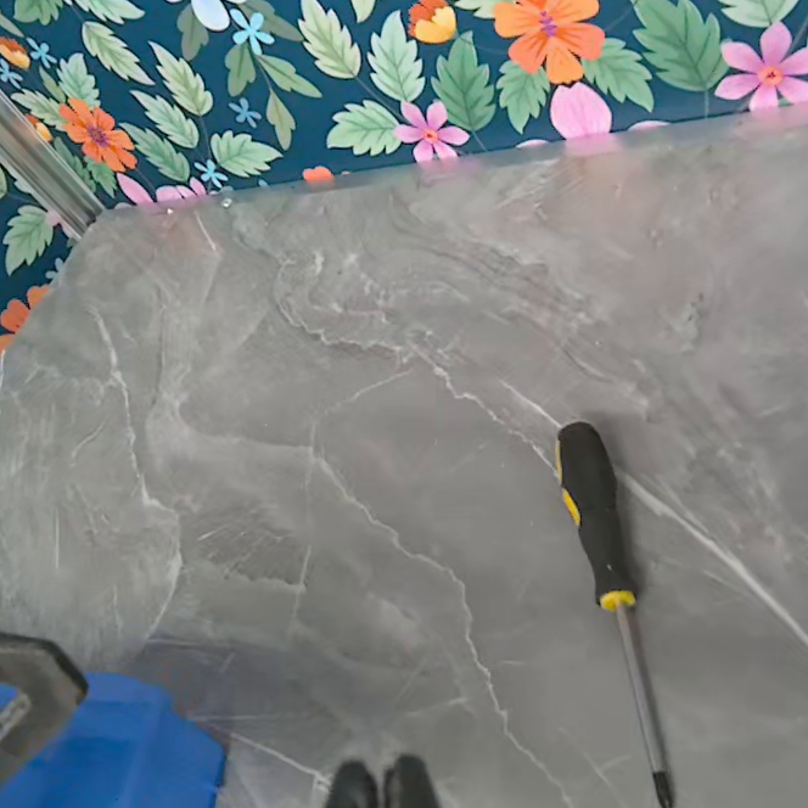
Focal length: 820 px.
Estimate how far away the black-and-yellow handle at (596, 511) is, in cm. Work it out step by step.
Actual size ≈ 8.2 cm
Edges: (571, 423), (625, 608)
Size in the image = √((625 - 571)² + (608 - 423)²) = 193 px
Distance from the camera = focal length × actual size / size in the image = 820 × 8.2 / 193 = 34.8 cm
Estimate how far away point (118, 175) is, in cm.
87.5
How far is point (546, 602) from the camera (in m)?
0.372
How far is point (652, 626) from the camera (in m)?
0.343
